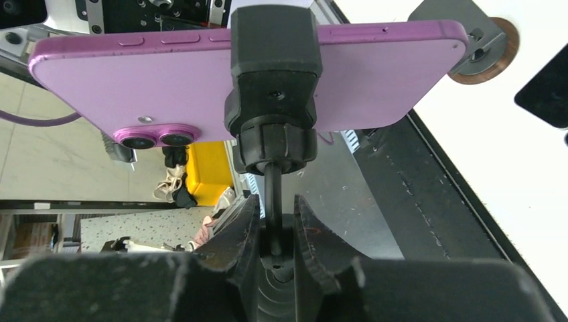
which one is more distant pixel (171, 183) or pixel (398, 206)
Pixel (171, 183)
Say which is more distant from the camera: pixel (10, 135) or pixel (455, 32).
Pixel (10, 135)
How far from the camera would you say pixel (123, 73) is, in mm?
Approx. 94 mm
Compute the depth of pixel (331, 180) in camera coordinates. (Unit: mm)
Approx. 632 mm
